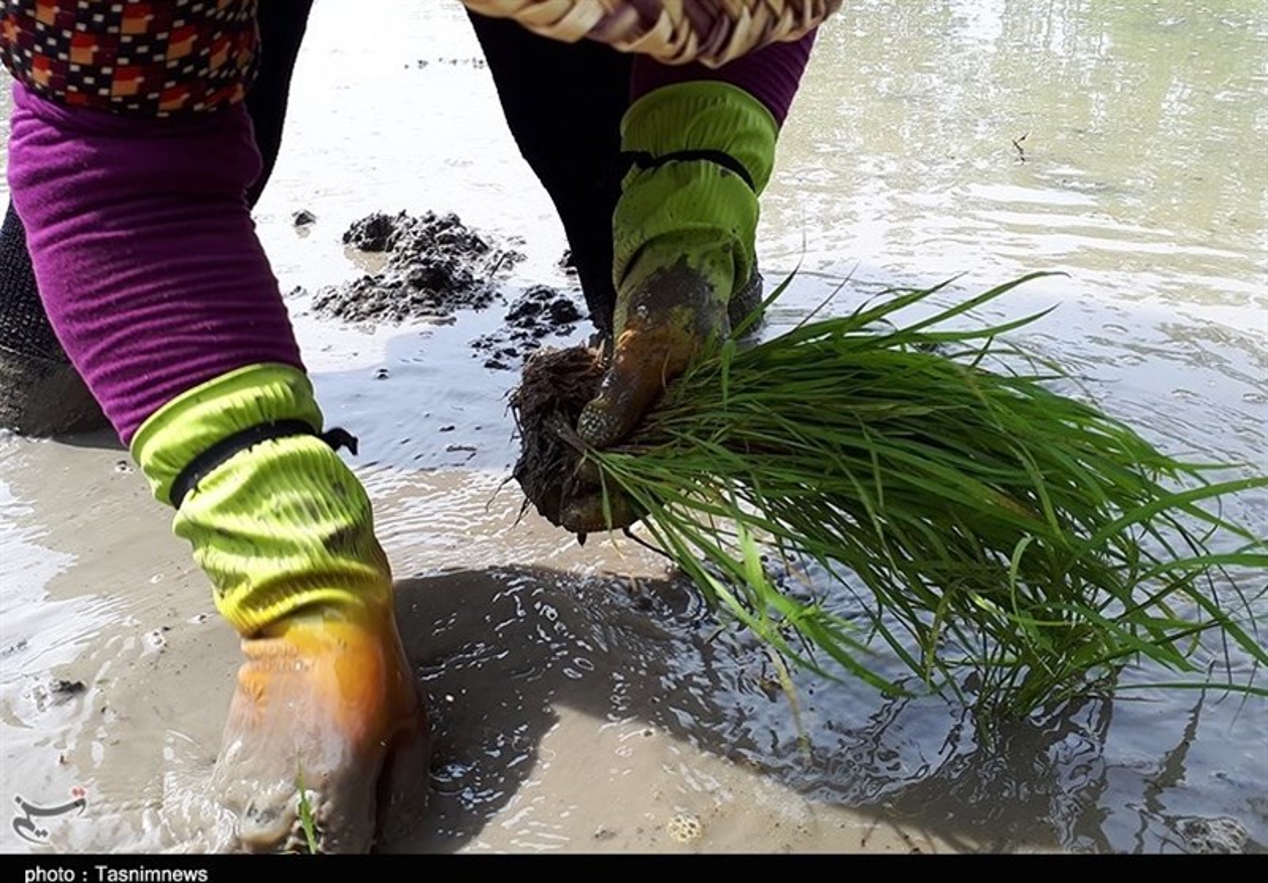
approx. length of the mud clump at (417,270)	0.22 meters
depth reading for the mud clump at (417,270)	1.94 meters
